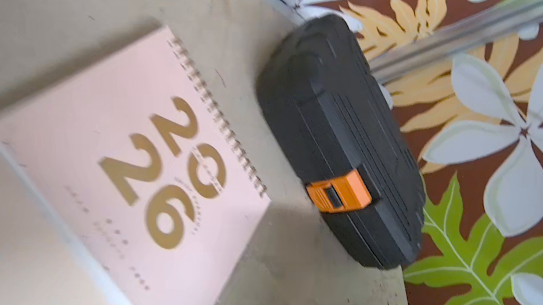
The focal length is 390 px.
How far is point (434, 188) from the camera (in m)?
0.595
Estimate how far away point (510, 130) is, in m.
0.546
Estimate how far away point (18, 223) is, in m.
0.182
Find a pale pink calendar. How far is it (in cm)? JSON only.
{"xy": [128, 156], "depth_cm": 22.1}
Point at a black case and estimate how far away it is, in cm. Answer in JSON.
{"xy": [321, 98], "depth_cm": 32.6}
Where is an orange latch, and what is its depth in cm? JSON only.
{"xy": [337, 195], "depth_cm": 36.7}
